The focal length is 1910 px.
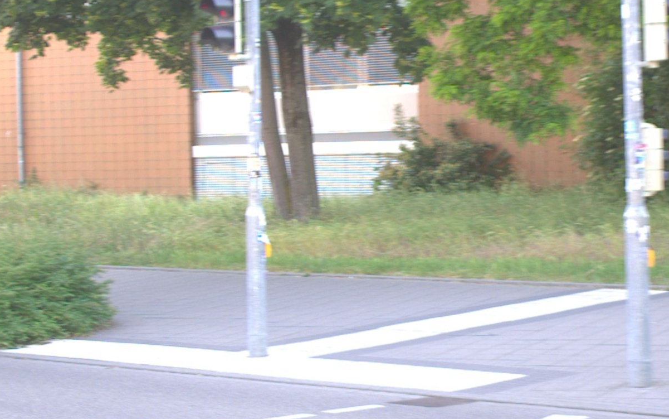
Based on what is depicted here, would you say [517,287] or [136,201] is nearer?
[517,287]

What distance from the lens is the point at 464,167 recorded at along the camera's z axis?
3824 cm

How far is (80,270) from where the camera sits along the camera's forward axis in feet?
64.5

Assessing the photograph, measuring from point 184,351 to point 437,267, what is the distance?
20.9 feet

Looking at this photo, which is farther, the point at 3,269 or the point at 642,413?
the point at 3,269

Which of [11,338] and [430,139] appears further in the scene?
[430,139]

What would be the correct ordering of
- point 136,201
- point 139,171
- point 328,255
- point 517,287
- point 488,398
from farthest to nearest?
point 139,171 → point 136,201 → point 328,255 → point 517,287 → point 488,398

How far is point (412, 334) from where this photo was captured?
17974mm

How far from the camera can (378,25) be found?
23.5 metres

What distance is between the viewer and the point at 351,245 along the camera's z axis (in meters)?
25.8

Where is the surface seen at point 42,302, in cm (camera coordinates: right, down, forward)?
(-286, 90, 1874)

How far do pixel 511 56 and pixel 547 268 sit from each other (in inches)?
107

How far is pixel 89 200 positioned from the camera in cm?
3702

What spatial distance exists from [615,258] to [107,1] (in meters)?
11.5

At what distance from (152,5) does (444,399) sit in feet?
51.7

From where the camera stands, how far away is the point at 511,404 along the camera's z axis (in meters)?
13.4

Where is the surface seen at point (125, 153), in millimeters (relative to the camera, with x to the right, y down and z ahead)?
(-4846, -1297, 44362)

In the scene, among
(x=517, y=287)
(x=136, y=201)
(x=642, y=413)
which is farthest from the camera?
(x=136, y=201)

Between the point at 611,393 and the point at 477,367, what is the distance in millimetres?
1934

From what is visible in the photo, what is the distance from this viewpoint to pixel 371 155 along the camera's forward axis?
41.1 meters

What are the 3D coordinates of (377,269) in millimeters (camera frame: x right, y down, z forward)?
(537, 743, 23796)

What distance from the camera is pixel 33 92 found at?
45728 millimetres

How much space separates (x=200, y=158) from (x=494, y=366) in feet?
92.5
